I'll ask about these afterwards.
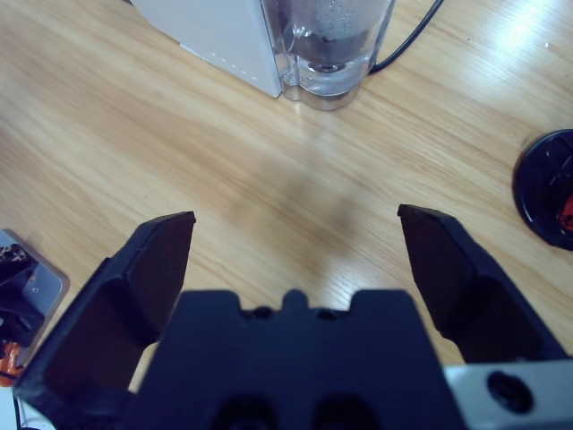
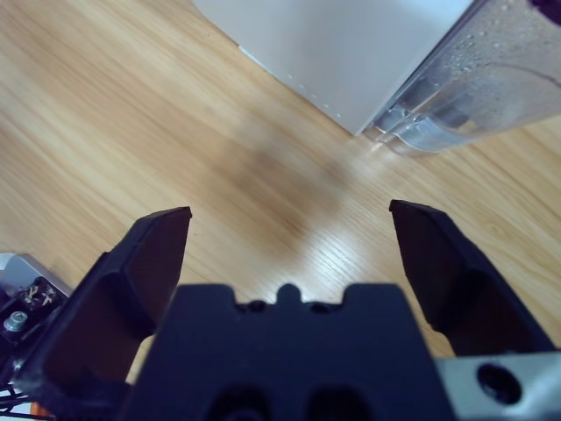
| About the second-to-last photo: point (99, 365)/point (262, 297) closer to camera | point (99, 365) |
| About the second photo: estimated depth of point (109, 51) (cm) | 22.7 |
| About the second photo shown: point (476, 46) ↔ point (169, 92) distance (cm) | 22.6 |
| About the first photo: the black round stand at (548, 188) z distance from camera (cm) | 22.9 |
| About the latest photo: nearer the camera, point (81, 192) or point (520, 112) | point (520, 112) |
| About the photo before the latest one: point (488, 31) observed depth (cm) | 25.5 |
